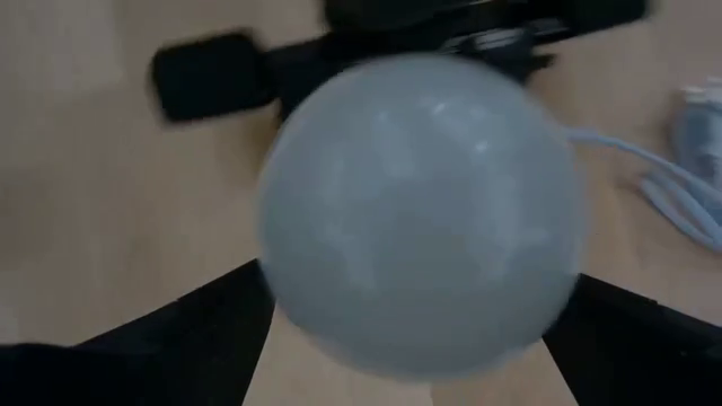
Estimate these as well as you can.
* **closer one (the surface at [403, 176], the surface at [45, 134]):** The surface at [403, 176].
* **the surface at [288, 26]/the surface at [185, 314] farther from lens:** The surface at [288, 26].
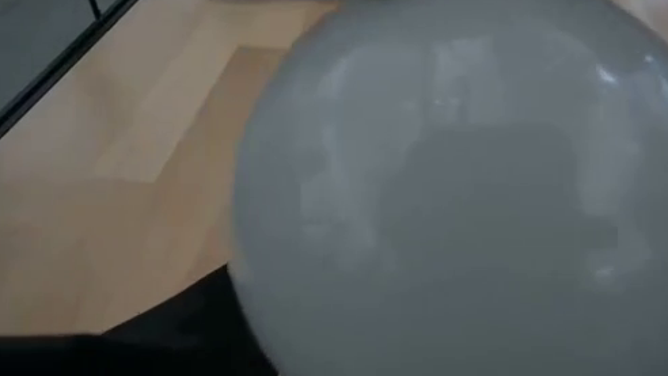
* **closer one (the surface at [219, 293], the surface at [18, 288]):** The surface at [219, 293].
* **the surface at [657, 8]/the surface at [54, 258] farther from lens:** The surface at [657, 8].
